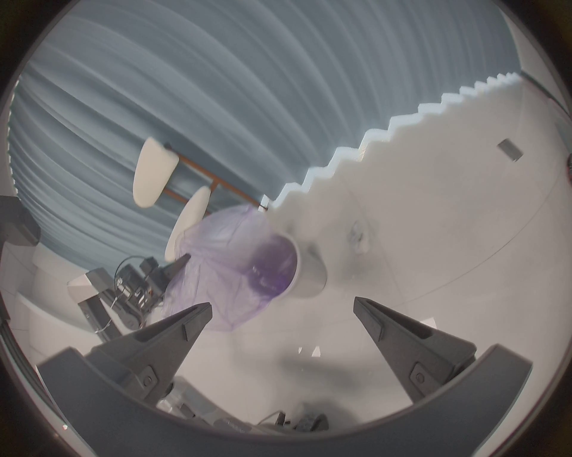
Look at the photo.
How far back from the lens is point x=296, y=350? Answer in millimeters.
I'd estimate 529 mm.
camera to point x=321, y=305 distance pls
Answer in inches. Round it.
22 in or so.
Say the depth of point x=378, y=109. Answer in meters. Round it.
I'd say 0.55 m.
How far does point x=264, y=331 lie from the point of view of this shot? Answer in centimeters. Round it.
Approximately 66 cm.
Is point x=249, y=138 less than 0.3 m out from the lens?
Nope
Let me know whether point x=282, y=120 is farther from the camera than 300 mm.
Yep
